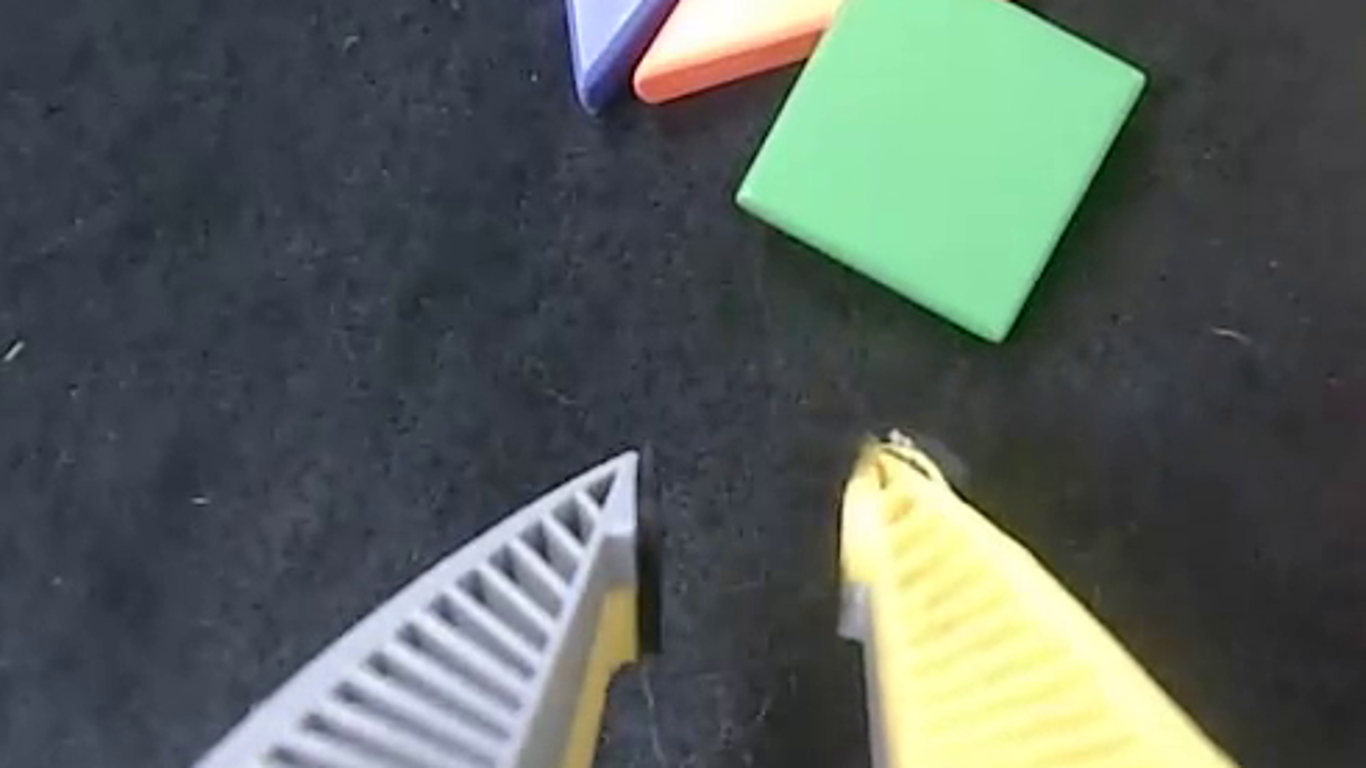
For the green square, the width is 3.4 cm.
